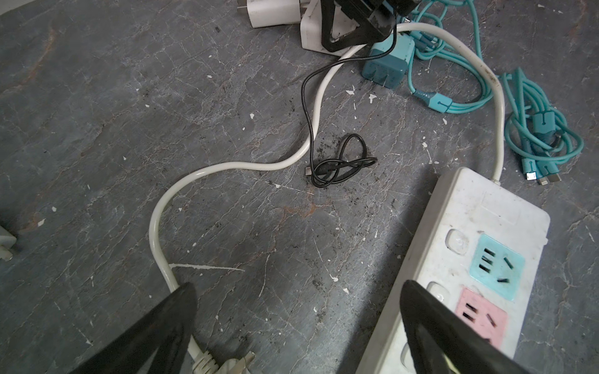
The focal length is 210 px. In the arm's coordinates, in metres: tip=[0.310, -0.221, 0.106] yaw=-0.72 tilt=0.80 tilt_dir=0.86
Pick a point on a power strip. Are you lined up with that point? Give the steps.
Power strip: pixel (473, 256)
Spot straight below the gripper: (298, 277)
Gap right in the image ≈ 0.133 m
Gap up in the image ≈ 0.015 m
Image right, in the arm's axes = (cos(yaw), sin(yaw)) = (cos(-0.72), sin(-0.72)) = (0.752, -0.659)
Image up, in the arm's axes = (-sin(yaw), cos(yaw)) = (0.659, 0.752)
Move = gap right * image right + gap up * image up = 0.133 * (0.752, -0.659) + 0.015 * (0.659, 0.752) = (0.110, -0.076) m
New position = tip + move = (0.310, -0.221) + (0.110, -0.076) = (0.420, -0.297) m
Length of the move = sqrt(0.110^2 + (-0.076)^2) = 0.134 m
Lined up (within 0.02 m)? 0.134 >= 0.02, so no
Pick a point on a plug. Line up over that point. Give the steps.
Plug: pixel (437, 102)
Spot straight below the gripper: (298, 277)
Gap right in the image ≈ 0.146 m
Gap up in the image ≈ 0.156 m
Image right, in the arm's axes = (cos(yaw), sin(yaw)) = (cos(-0.72), sin(-0.72)) = (0.752, -0.659)
Image up, in the arm's axes = (-sin(yaw), cos(yaw)) = (0.659, 0.752)
Move = gap right * image right + gap up * image up = 0.146 * (0.752, -0.659) + 0.156 * (0.659, 0.752) = (0.213, 0.021) m
New position = tip + move = (0.310, -0.221) + (0.213, 0.021) = (0.523, -0.200) m
Length of the move = sqrt(0.213^2 + 0.021^2) = 0.214 m
Already lined up (within 0.02 m)? 0.214 >= 0.02, so no
